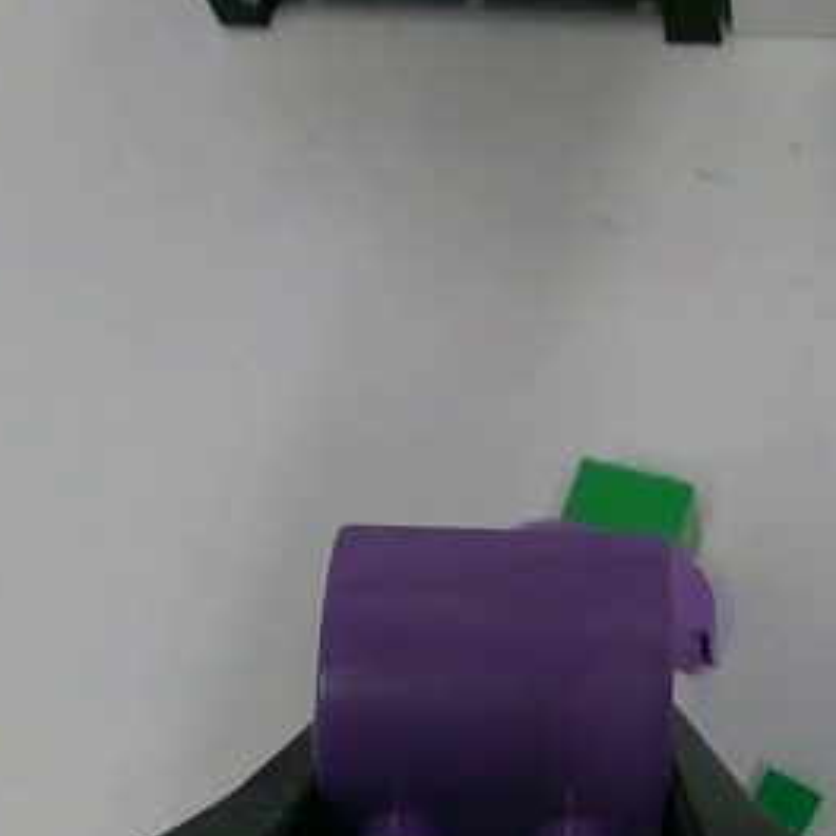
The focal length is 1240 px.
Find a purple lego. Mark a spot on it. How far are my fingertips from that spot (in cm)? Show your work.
Where the fingertips would meet: pixel (506, 728), depth: about 14.9 cm
Purple lego: pixel (492, 707), depth: about 10.9 cm
Ahead = object depth - fingertip depth = 10.9 - 14.9 = -4.0 cm
Right of the fingertips: about 0.0 cm
Down from the fingertips: about -0.7 cm
Total distance = sqrt(ahead^2 + right^2 + down^2) = sqrt((-4.0)^2 + 0.0^2 + (-0.7)^2) = 4.1 cm
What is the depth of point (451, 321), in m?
0.394
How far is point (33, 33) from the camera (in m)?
0.477
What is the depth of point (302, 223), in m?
0.419
